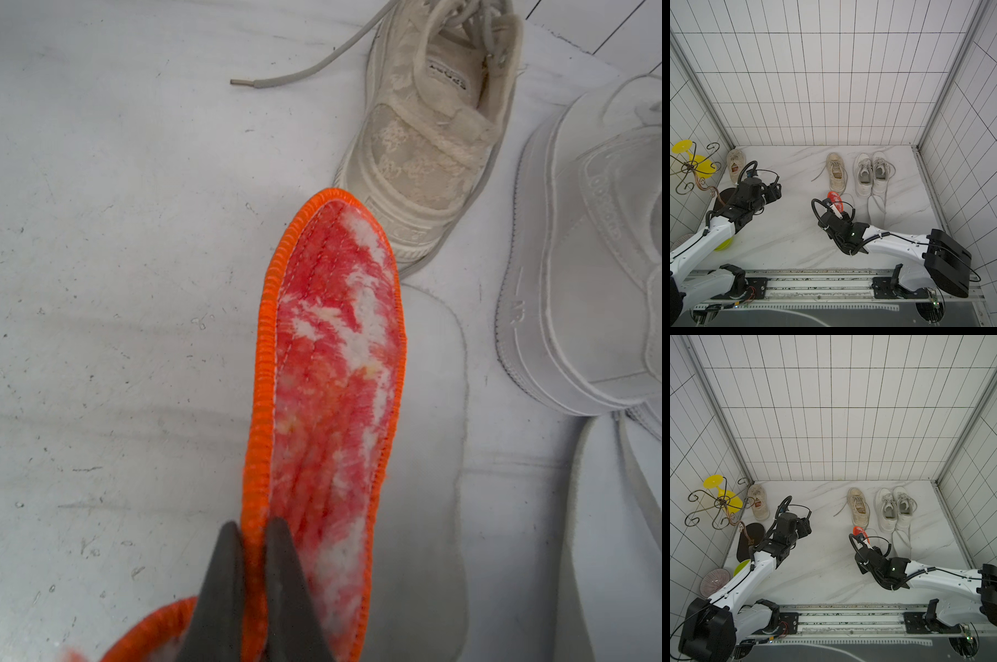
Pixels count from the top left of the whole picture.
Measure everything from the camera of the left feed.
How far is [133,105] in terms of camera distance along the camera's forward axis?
9.32 inches

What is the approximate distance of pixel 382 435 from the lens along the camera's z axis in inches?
5.98

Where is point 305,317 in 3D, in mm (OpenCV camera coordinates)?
(-11, -5, 147)

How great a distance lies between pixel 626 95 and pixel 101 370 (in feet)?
1.37

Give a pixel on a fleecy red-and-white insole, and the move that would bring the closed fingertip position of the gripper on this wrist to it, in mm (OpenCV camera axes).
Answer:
(337, 372), offset (20, -36, 54)

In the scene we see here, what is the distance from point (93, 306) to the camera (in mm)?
182

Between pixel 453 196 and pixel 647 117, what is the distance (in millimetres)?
157

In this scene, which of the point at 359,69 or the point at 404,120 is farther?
the point at 359,69

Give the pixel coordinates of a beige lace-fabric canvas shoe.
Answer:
[427,131]

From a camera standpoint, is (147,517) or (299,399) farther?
(147,517)

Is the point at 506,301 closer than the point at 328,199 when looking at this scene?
No

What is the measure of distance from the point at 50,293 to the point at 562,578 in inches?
11.87

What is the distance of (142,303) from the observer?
193mm

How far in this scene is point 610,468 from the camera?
25.5 cm

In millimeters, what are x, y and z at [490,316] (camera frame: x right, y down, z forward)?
(105, -10, 281)

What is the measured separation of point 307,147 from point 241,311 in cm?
13.8

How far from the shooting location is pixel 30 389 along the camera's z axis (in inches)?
6.21

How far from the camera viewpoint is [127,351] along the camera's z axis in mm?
181

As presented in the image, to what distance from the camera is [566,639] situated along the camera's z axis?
204 millimetres

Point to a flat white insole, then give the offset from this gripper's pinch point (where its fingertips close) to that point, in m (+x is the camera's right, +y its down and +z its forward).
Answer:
(432, 458), offset (0.073, 0.016, 0.129)
